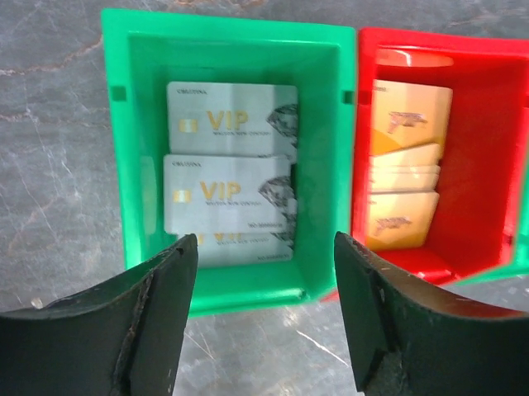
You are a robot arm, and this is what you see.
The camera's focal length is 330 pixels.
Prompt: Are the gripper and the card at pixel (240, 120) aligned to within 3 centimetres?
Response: Yes

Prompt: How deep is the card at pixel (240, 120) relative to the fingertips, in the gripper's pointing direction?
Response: 10.1 centimetres

